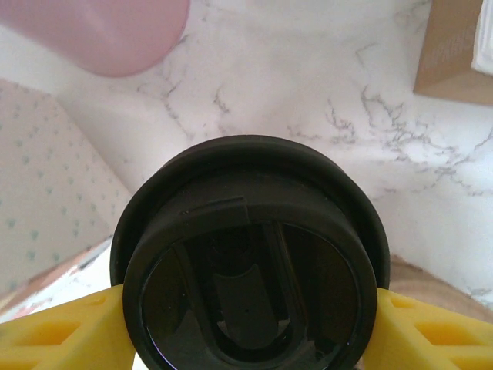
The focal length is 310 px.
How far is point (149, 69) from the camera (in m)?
0.212
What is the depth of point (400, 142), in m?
0.211
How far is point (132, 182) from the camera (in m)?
0.221
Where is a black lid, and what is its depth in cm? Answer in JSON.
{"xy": [249, 274], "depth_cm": 8.1}
